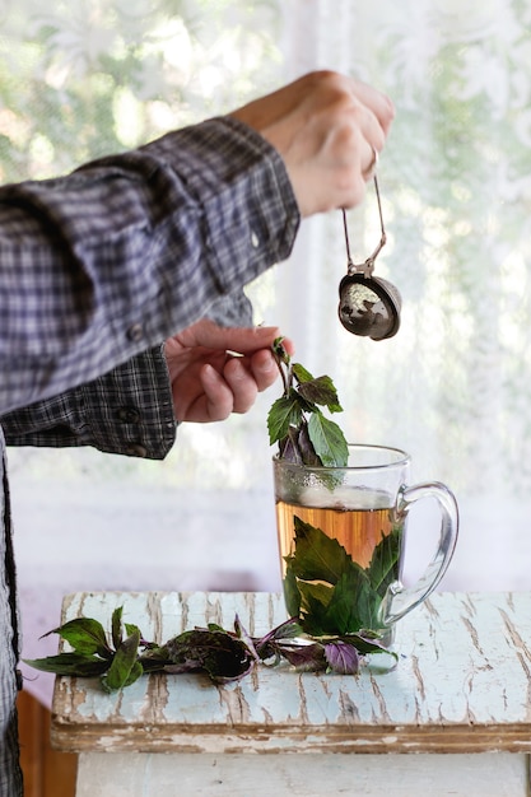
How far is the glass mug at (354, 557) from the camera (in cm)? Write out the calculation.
Edges: (384, 446), (384, 645)
Physical size ≈ 12.9 cm
Size in pixels = 645 - 446 = 199 px
Focal length ≈ 1890 px
Depth = focal length * physical size / size in pixels = 1890 * 12.9 / 199 = 122.5 cm
